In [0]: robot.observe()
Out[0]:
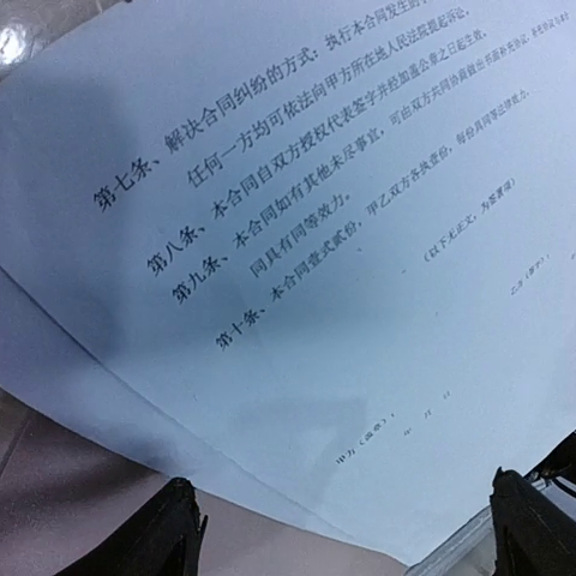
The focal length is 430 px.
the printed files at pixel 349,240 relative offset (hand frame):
2 millimeters to the right, 49 millimeters up, 44 millimeters forward.
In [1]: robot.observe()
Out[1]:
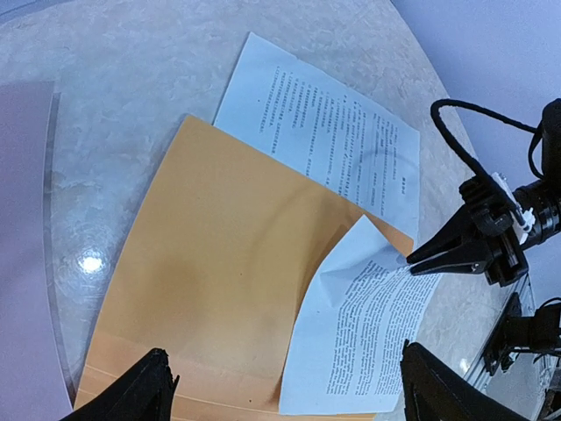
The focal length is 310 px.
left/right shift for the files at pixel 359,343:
84 millimeters to the right.
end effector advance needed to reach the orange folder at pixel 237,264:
156 millimeters.
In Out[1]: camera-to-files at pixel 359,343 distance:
305 millimeters.
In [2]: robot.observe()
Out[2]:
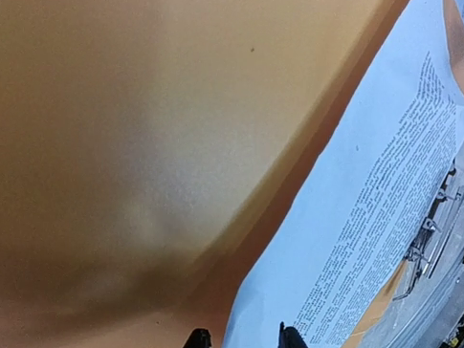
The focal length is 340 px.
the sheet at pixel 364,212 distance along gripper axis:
68 millimeters.
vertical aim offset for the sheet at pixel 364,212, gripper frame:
2 millimeters up.
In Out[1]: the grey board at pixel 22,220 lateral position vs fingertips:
194 millimeters to the left.
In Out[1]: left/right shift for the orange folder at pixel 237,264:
38 millimeters to the left.
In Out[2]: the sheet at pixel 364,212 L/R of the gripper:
Right.
